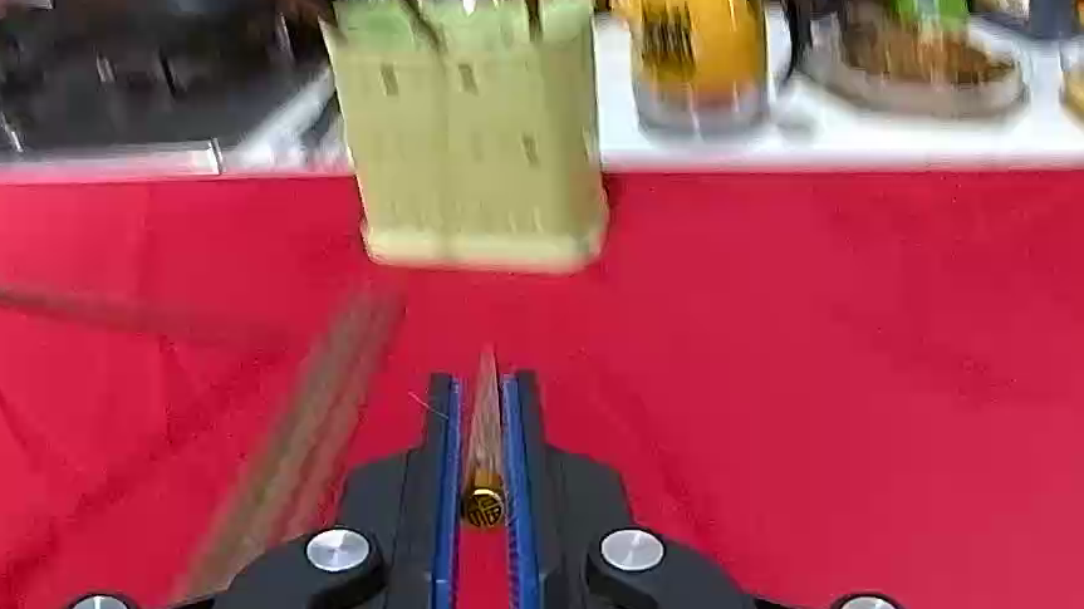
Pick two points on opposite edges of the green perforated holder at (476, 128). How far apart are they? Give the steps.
Actual size ~ 13.9 cm
Opposite edges: (345, 140), (597, 121)
Size in the image = sqrt((597 - 345)**2 + (140 - 121)**2) = 253 px
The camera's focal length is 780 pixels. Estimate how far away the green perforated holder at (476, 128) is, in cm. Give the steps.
Distance from the camera = focal length * actual size / size in the image = 780 * 13.9 / 253 = 42.9 cm
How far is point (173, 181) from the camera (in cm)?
59.2
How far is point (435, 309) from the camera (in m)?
0.40
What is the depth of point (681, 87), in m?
0.53
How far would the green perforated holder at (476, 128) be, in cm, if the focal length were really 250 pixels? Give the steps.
Distance from the camera = focal length * actual size / size in the image = 250 * 13.9 / 253 = 13.7 cm
